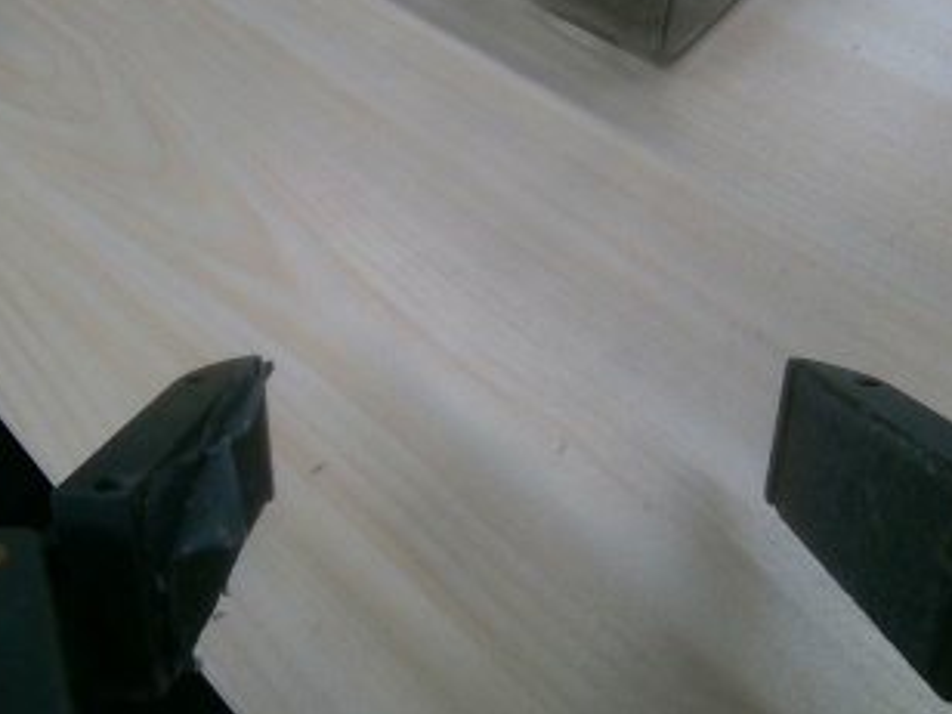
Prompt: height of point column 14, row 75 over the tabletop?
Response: 0.000 m.

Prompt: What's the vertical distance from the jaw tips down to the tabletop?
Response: 0.018 m.

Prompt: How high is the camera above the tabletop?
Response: 0.123 m.

